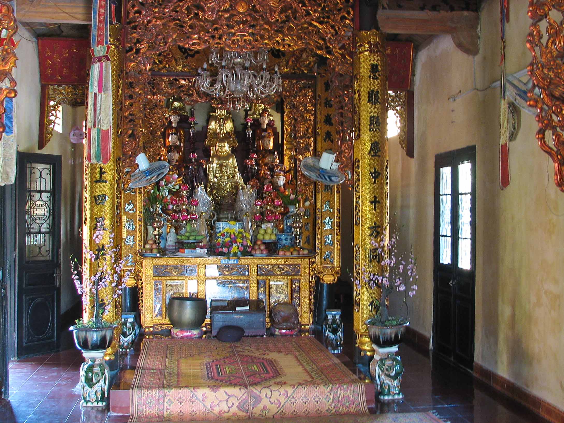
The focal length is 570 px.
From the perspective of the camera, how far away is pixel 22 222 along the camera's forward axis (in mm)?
6480

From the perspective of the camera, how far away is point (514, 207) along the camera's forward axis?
5.03 meters

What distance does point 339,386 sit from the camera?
15.4 feet

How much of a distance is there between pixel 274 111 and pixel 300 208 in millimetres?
2817

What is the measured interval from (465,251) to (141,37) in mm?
3823

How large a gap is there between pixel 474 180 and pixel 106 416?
13.1 ft

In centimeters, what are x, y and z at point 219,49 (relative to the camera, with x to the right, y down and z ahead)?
(-76, -194, 689)

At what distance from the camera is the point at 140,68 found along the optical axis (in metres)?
5.31

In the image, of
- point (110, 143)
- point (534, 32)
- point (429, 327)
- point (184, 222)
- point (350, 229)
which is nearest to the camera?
point (534, 32)

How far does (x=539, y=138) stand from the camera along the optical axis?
9.72 ft

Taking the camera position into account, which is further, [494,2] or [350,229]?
[350,229]

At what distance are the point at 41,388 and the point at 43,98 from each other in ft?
11.2

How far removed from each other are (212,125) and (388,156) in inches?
123

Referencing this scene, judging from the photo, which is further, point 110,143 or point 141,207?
point 141,207

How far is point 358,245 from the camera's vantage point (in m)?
5.42

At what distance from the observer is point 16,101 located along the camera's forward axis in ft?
20.0

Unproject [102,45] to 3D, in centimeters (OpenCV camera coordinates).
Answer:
(-151, -140, 483)

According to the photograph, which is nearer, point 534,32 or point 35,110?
point 534,32

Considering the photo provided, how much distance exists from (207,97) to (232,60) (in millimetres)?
1191

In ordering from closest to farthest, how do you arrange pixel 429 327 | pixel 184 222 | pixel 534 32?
pixel 534 32, pixel 429 327, pixel 184 222

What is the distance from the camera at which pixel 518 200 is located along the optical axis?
195 inches

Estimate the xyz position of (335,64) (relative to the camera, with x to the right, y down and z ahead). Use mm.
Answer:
(520, -1422, 5547)

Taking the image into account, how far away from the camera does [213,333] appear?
639 centimetres
